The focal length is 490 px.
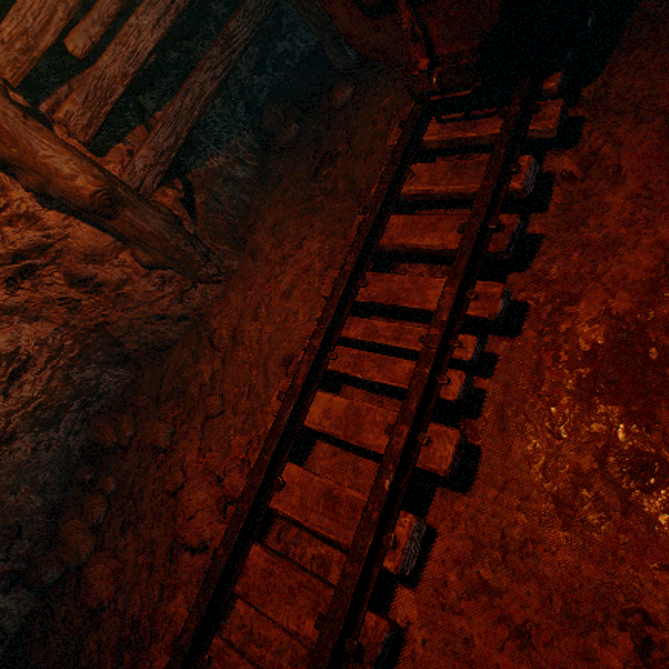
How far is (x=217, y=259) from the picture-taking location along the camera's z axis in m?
3.99

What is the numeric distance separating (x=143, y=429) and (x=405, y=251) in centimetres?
224

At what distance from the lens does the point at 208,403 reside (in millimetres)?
3473

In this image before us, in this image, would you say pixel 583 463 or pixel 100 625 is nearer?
pixel 583 463

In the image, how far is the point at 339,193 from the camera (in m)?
3.95

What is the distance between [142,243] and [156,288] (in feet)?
1.33

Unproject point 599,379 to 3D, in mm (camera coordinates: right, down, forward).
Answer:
(1183, 195, 2117)

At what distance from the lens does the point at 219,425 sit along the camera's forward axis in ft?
11.1

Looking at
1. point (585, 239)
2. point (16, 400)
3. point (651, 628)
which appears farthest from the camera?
point (16, 400)

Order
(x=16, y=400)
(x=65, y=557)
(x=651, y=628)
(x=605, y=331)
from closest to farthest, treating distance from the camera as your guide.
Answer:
(x=651, y=628) < (x=605, y=331) < (x=65, y=557) < (x=16, y=400)

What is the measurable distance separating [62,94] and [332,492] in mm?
3254

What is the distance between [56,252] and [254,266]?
1337 mm

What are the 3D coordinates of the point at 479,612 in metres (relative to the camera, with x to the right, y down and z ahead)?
(0.60, 1.12, 2.04)

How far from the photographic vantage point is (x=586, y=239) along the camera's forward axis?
8.35ft

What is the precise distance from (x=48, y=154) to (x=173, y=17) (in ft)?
5.21

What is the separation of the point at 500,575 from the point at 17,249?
346cm

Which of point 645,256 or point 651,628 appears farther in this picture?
point 645,256

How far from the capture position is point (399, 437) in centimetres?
224

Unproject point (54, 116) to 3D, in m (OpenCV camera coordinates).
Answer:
(-1.81, -1.43, 3.28)

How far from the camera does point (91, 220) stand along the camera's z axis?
11.1 ft

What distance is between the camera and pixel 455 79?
2669 millimetres

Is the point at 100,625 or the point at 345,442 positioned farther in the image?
the point at 100,625

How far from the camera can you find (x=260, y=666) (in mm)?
2332
